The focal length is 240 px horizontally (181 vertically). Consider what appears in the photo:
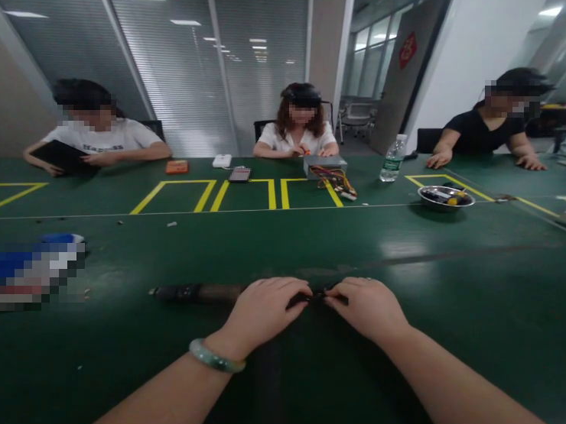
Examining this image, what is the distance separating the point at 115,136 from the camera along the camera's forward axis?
1.28 metres

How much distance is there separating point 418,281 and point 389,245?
134 millimetres

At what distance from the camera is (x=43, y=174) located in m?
1.02

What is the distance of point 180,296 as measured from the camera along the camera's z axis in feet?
1.34

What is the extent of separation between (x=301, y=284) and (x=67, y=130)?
1.54 meters

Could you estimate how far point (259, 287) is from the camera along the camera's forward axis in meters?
0.38

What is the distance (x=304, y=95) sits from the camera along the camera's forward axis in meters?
1.09

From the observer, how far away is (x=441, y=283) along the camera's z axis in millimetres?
429

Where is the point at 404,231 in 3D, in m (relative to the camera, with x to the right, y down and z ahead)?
(0.328, 0.070, 0.606)

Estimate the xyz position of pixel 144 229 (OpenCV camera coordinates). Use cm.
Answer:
(-34.6, 5.9, 63.5)

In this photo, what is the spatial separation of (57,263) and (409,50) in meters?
3.58

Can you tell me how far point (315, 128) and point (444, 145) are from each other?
0.69m

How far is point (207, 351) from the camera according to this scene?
11.69 inches

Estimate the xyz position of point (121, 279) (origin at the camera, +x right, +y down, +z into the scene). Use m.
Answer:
(-0.307, 0.174, 0.491)

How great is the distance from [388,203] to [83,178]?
120.0 centimetres

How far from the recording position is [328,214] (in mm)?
692

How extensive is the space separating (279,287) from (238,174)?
2.368 feet

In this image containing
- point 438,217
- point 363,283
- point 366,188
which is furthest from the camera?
point 366,188

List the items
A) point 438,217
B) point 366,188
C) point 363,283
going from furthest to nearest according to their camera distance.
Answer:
point 366,188
point 438,217
point 363,283

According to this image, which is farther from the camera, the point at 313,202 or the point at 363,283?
the point at 313,202

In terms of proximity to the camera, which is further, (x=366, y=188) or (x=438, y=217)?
(x=366, y=188)

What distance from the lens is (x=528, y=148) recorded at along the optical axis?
3.677 feet
